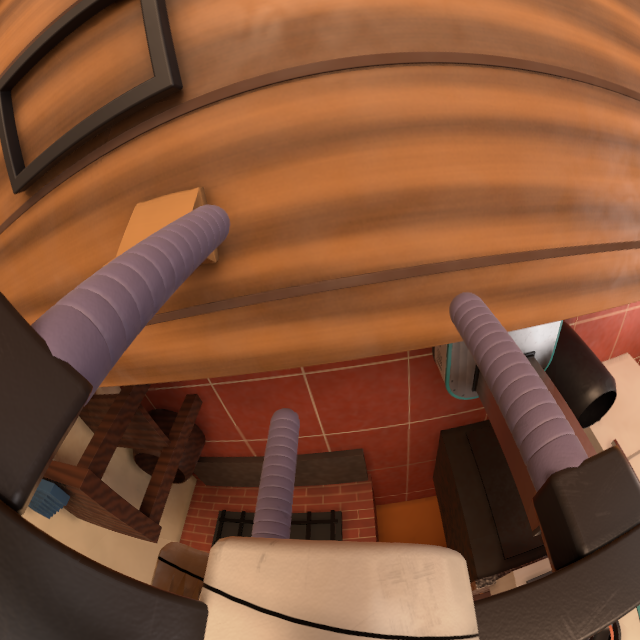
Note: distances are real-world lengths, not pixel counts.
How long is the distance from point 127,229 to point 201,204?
5.1 cm

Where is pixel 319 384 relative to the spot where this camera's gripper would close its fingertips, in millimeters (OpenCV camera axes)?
(-4, 301, 1260)

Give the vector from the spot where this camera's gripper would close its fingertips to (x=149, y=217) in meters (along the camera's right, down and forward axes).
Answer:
(-0.106, -0.065, 0.018)

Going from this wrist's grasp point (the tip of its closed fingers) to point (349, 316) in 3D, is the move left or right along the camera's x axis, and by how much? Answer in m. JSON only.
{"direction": "right", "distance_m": 0.020}

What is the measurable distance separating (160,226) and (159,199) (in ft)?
0.089

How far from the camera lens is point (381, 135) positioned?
0.153 metres

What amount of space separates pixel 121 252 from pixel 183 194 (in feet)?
0.170

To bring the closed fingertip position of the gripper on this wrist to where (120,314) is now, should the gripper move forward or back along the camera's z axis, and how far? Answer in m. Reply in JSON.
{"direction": "back", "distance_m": 0.093}

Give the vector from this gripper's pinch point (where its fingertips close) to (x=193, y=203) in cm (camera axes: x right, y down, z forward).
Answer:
(-7.5, -7.0, 1.7)

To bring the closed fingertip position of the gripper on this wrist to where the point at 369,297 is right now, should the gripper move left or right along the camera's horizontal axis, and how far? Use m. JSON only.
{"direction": "right", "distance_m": 0.034}

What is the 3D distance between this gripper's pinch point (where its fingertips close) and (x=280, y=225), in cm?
8.0

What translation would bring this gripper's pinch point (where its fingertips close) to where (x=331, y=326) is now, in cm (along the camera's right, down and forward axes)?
(0.7, 0.3, 8.4)

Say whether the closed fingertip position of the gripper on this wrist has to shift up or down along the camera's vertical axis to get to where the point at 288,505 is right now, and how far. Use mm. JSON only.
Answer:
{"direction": "down", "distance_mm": 83}

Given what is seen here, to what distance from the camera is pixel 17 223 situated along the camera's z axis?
0.566ft

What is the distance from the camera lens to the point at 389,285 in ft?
0.674

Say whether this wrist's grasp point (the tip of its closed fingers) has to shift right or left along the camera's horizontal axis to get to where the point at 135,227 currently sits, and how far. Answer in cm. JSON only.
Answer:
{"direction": "left", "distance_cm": 11.5}

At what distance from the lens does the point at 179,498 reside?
68.96 inches

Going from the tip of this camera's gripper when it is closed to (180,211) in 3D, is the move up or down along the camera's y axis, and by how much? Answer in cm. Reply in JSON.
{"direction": "up", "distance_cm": 6.5}

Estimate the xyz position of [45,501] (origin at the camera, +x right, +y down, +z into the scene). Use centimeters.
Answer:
(-93.3, 61.7, 58.8)

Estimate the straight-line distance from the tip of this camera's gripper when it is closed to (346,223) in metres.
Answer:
0.077
